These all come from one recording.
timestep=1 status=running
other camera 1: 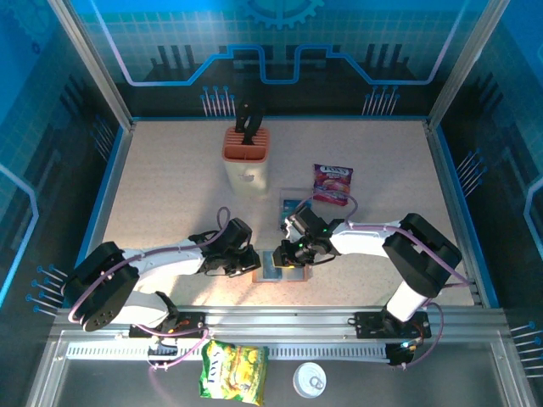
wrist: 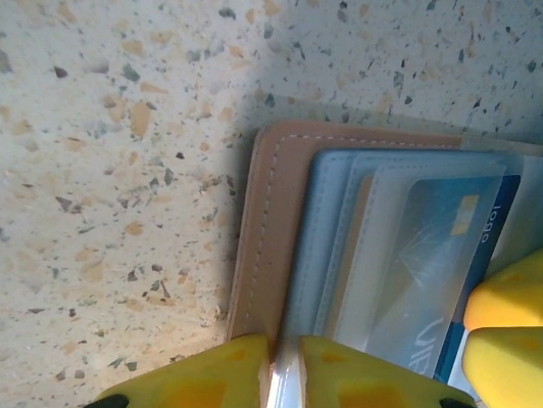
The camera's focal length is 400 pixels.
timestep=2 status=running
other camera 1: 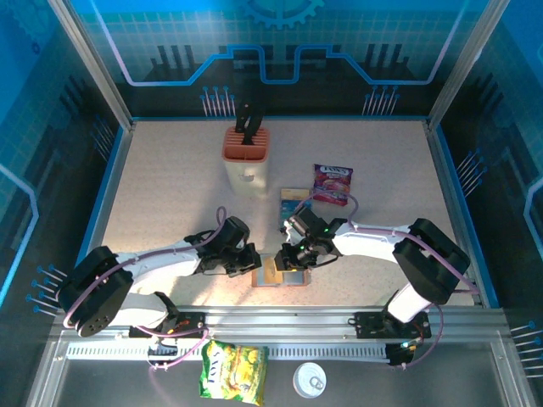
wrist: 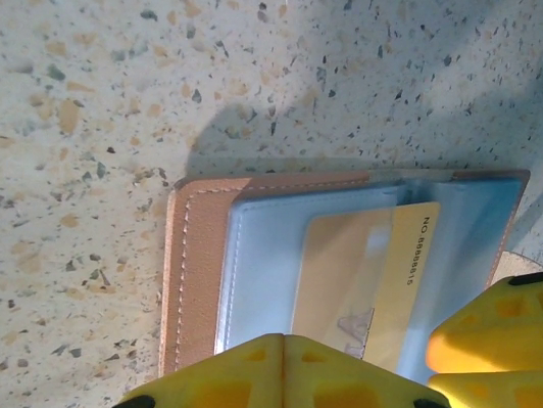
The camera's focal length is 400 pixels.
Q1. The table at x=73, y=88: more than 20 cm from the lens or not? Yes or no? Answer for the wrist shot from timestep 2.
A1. No

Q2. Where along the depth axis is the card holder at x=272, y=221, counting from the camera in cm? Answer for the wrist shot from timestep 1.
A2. 8.0 cm

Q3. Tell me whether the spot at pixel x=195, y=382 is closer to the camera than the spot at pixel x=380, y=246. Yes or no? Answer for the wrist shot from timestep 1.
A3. Yes

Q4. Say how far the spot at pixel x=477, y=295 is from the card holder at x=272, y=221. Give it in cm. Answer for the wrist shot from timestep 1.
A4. 8.1 cm

